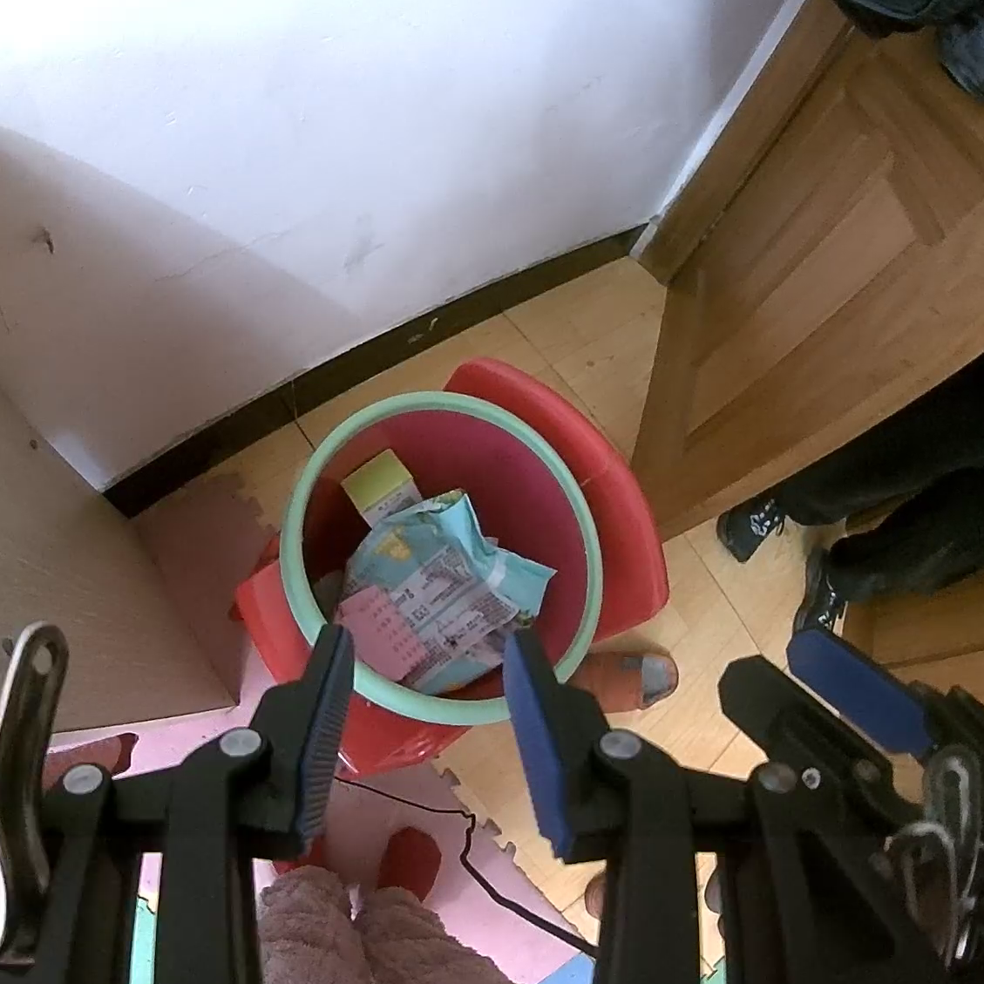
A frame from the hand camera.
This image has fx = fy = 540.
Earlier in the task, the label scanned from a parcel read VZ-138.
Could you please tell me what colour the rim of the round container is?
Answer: The rim is pale mint green.
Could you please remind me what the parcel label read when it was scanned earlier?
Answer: VZ-138
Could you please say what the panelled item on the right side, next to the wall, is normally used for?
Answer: Closing off a doorway
Teleop here, how wide is the small yellow-topped carton at (379, 481) so I can set the jaws? Use inches. Format: JSON
Answer: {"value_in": 2.0}
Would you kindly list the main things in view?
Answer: Round bin, wrappers, small carton, red plastic object, wooden door, wall, people's legs and feet, black cable, gripper jaws
Can you tell how far the item at (587, 468) is from the camera? Use inches. Format: JSON
Answer: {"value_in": 16.7}
